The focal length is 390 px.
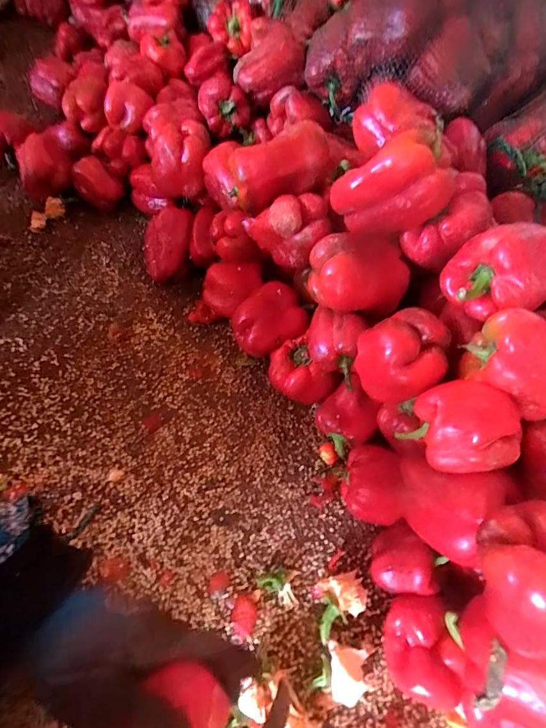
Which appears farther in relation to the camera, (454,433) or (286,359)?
(286,359)

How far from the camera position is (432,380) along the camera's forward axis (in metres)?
0.40

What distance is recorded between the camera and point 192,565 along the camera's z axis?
47.8 cm

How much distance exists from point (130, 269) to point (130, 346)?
174 mm

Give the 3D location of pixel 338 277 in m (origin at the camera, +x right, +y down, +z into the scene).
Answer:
(0.075, -0.099, 0.453)

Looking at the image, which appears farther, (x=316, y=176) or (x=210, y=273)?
(x=210, y=273)

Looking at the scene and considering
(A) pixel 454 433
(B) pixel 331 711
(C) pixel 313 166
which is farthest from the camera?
(C) pixel 313 166

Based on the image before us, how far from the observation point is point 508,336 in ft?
1.19

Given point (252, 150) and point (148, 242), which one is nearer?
point (252, 150)

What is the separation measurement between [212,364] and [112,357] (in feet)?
0.51

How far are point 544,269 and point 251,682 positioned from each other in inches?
20.32

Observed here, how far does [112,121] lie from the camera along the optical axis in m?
0.77

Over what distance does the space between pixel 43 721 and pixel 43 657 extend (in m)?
0.25

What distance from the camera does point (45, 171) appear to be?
751mm

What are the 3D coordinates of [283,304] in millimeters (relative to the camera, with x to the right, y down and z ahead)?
(15, -87, 570)

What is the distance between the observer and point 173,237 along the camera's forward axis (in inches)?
26.10

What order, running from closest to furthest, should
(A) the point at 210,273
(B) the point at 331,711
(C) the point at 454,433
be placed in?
1. (C) the point at 454,433
2. (B) the point at 331,711
3. (A) the point at 210,273

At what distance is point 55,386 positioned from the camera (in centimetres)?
58.9

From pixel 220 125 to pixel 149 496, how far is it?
25.01 inches

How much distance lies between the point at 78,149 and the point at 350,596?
0.88m

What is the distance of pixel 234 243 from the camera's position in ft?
1.96

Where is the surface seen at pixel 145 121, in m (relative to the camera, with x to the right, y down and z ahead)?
(-0.226, -0.430, 0.698)

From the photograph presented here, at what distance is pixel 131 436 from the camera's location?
55.1 cm
